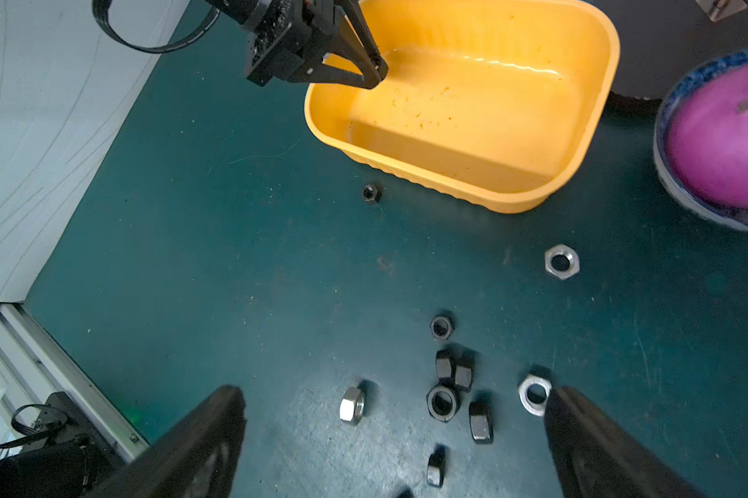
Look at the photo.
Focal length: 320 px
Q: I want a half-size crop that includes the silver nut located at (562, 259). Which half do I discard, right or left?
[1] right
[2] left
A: [2] left
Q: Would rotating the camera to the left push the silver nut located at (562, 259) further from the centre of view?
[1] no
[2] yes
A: [2] yes
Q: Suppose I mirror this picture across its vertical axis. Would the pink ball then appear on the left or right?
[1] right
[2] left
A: [2] left
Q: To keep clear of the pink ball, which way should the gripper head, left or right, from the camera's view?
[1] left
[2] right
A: [1] left
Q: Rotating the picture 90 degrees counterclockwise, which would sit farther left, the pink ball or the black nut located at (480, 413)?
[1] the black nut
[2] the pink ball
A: [2] the pink ball
